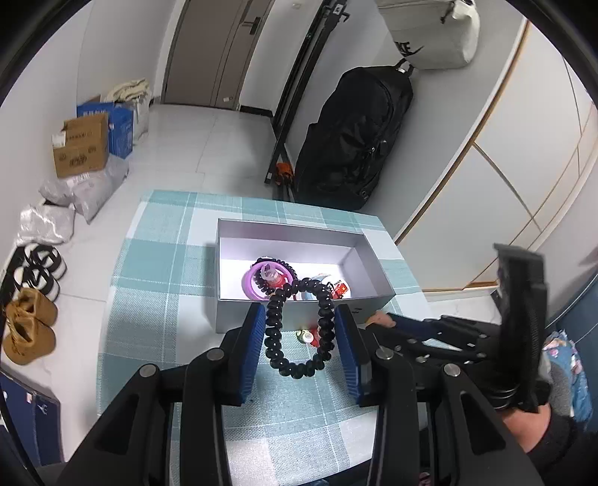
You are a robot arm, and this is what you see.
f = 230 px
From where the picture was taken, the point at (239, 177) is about 117.2 cm away.
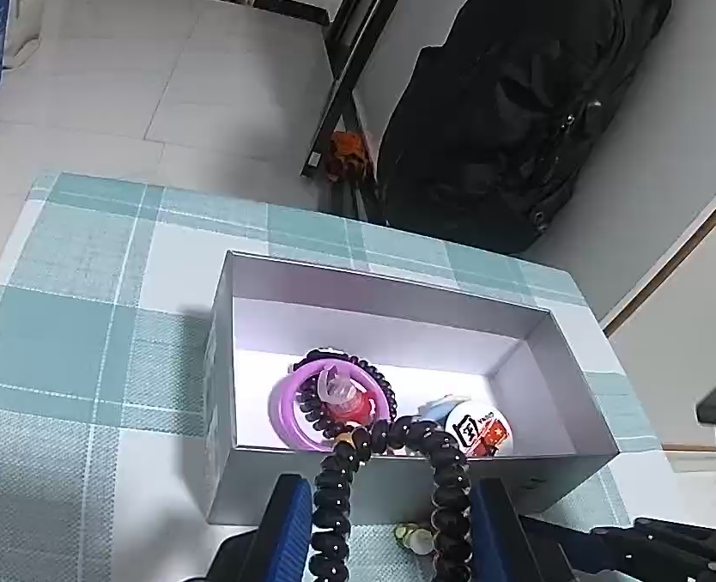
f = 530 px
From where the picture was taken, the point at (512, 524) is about 9.1 cm away.
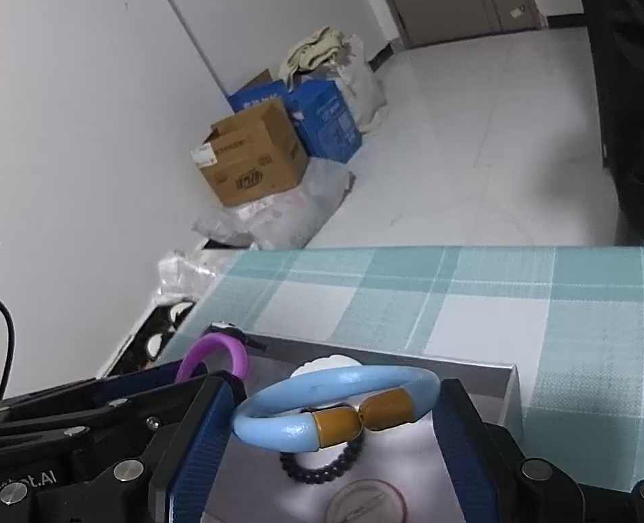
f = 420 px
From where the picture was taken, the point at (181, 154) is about 119.5 cm away.
